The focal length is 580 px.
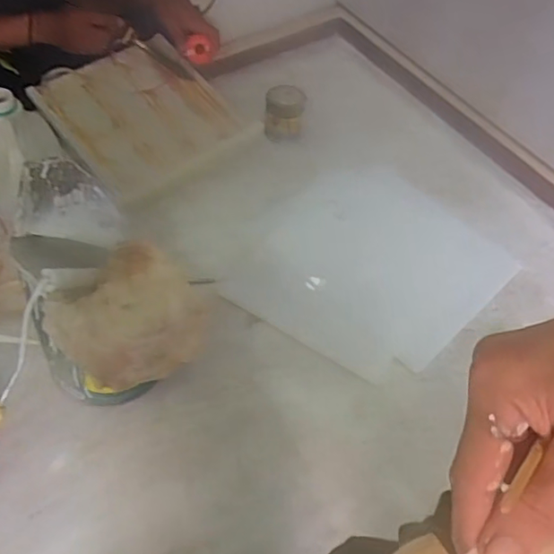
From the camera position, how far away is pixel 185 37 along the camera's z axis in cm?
99.8

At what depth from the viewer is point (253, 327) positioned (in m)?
0.849

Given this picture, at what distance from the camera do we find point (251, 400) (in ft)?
2.578

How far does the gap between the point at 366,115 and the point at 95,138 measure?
0.507 metres

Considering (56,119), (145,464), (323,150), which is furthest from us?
(323,150)

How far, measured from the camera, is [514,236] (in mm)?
988

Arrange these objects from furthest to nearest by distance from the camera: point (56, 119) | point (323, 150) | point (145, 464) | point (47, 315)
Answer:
point (323, 150)
point (56, 119)
point (145, 464)
point (47, 315)

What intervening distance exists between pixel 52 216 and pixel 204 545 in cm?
41.9

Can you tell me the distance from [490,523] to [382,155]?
92.0cm

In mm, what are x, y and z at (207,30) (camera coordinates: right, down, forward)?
(-126, -447, 1039)

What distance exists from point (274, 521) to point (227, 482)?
0.074 m

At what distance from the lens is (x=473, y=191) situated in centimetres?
104.1

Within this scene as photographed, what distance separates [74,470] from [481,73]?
0.888m

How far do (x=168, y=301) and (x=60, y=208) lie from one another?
6.08 inches

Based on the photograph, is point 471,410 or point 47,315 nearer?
point 471,410

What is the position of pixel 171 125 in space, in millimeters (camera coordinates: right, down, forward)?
(-187, -269, 1019)

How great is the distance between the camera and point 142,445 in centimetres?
74.2

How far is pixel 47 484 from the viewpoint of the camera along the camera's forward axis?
0.711 meters

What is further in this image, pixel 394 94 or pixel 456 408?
pixel 394 94

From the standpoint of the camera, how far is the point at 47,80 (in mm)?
995

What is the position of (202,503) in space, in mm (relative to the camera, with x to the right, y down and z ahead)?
(-91, 276, 707)

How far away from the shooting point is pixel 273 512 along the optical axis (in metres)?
0.709
